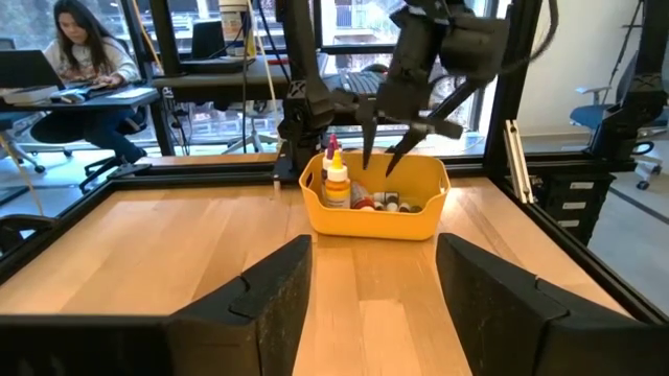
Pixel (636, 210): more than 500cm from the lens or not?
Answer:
no
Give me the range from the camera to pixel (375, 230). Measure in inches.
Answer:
18.4in
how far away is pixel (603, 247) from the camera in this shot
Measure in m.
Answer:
1.791m
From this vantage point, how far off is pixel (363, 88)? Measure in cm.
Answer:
102.6cm
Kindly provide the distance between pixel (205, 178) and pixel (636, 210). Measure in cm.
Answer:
261.7cm
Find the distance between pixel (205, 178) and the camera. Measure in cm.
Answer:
64.3cm
